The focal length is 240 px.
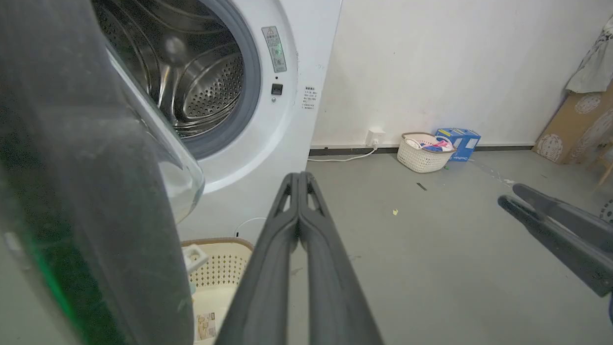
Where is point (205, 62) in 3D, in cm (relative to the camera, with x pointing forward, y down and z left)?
(72.2, -33.8, 31.3)

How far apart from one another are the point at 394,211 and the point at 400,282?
35.1 cm

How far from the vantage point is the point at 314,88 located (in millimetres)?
491

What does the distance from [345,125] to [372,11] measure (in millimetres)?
525

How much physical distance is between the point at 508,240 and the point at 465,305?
0.469 metres

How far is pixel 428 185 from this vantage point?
4.148ft

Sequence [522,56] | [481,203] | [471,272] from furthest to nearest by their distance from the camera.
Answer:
1. [522,56]
2. [481,203]
3. [471,272]

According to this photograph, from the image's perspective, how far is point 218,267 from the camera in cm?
57.9

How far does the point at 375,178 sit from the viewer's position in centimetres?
122.5

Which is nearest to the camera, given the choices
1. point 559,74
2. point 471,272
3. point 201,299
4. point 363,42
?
point 201,299

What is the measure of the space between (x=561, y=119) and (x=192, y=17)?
2.502 meters

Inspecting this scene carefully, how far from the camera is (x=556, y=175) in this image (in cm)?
163.1

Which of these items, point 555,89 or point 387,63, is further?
point 555,89

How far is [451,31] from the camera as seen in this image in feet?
3.822

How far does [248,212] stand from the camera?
2.025ft

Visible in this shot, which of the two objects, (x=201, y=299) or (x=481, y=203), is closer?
(x=201, y=299)

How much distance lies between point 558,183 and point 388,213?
1438 millimetres

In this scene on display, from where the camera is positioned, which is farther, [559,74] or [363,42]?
[559,74]

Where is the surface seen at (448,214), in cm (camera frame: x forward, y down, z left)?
(107.3, 18.7, -63.2)

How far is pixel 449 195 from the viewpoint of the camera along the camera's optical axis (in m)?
1.203

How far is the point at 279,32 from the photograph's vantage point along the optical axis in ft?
1.392

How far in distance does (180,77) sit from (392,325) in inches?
36.32

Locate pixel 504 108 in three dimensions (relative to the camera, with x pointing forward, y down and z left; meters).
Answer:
(1.662, -0.451, -1.406)
